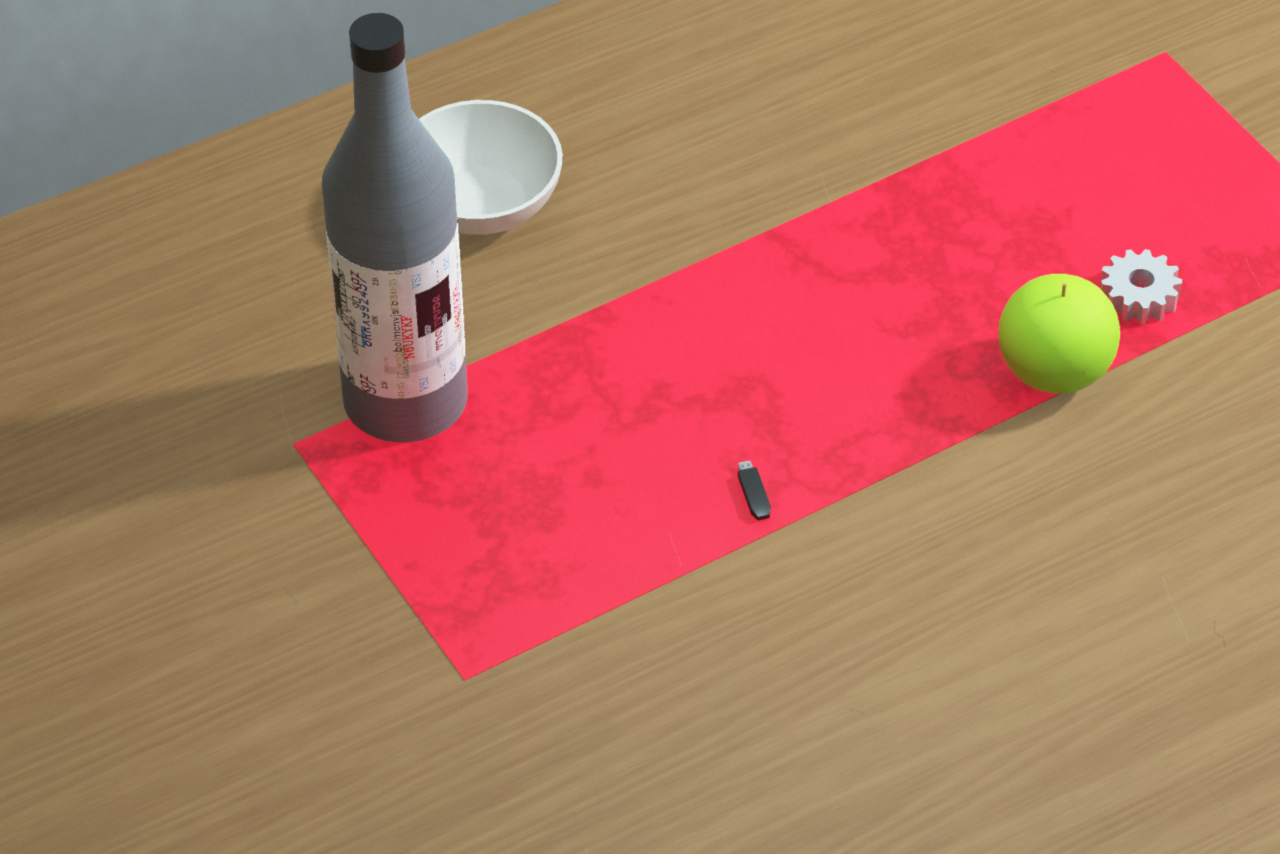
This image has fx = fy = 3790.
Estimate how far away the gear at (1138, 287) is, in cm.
235.1
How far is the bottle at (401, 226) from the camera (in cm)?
217.0
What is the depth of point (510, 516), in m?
2.24
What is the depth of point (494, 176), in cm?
242.2
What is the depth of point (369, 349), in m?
2.22
